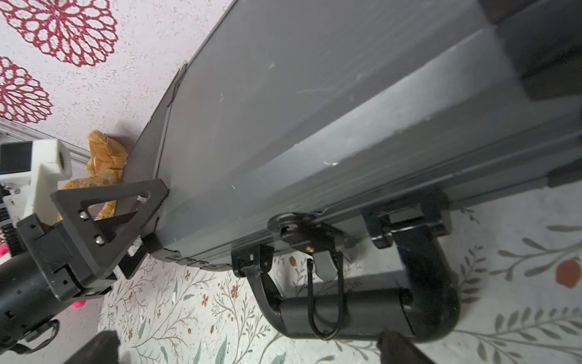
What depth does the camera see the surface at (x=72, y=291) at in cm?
17

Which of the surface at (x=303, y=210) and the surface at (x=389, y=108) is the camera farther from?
surface at (x=303, y=210)

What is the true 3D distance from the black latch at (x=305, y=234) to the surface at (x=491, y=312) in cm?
9

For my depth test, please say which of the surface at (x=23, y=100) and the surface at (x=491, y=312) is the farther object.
surface at (x=23, y=100)

